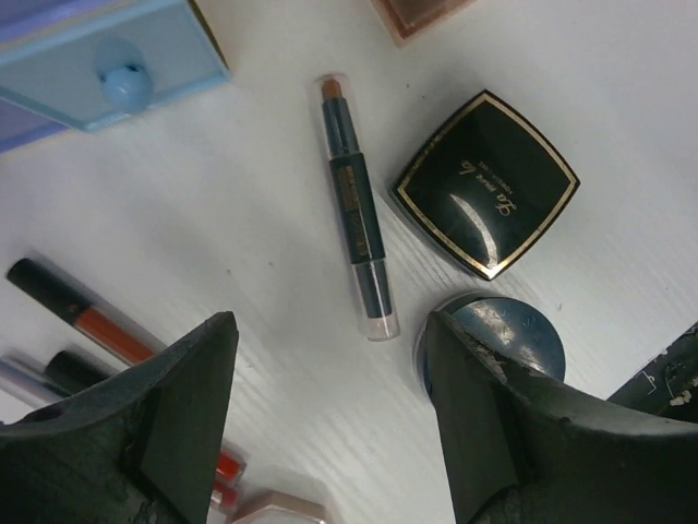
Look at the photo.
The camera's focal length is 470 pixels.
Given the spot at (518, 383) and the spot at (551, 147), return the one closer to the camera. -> the spot at (518, 383)
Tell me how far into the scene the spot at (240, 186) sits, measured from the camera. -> 22.2 centimeters
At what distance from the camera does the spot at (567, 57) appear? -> 22.6 centimeters
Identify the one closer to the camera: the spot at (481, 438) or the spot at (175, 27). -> the spot at (481, 438)
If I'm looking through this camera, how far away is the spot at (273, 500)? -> 22.4 centimeters
